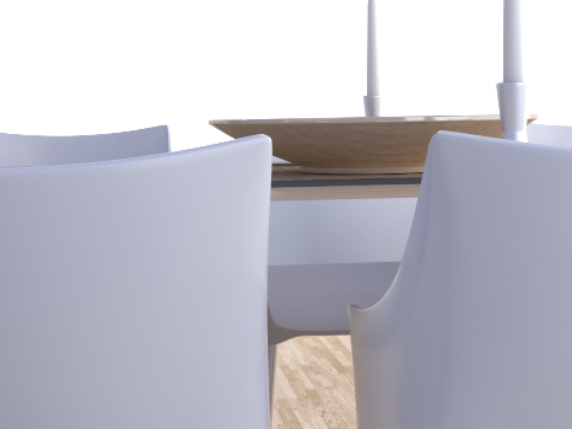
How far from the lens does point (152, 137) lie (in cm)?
235

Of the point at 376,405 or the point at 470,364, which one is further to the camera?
the point at 376,405

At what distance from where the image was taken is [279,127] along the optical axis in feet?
4.81

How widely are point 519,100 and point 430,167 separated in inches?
15.8

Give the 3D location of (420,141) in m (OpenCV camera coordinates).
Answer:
(0.18, -0.10, 1.47)

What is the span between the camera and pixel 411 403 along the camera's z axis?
1.00 m

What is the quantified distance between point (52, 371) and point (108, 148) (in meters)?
1.56

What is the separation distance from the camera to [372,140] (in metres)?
1.46

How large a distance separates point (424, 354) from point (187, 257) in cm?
24

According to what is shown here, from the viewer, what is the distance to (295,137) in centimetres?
148

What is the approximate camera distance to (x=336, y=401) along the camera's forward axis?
313 cm

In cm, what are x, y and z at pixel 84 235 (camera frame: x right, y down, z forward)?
(-15, 2, 83)

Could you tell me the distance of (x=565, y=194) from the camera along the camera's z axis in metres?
0.89

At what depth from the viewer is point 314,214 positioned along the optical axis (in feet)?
3.76

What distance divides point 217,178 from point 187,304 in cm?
10

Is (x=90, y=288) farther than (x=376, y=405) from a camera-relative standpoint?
No

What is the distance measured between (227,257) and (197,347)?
0.08 meters

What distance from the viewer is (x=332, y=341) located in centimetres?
394

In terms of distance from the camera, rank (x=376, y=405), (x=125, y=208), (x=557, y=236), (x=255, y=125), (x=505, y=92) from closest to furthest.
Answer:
(x=125, y=208), (x=557, y=236), (x=376, y=405), (x=505, y=92), (x=255, y=125)

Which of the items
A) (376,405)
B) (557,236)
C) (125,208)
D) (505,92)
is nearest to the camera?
(125,208)

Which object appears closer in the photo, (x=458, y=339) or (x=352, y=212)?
(x=458, y=339)

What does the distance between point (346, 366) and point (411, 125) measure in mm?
2202

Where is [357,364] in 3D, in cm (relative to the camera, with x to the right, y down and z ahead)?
(8, 17, 123)
